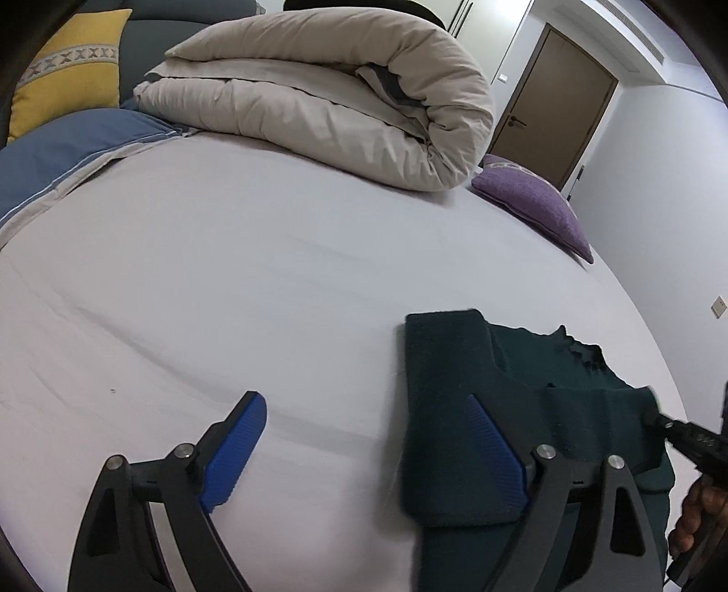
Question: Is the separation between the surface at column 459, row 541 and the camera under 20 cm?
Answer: Yes.

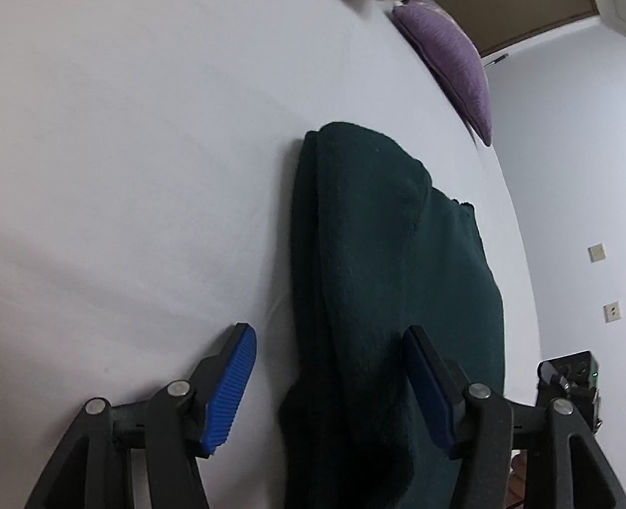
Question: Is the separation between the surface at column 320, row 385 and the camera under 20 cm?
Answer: Yes.

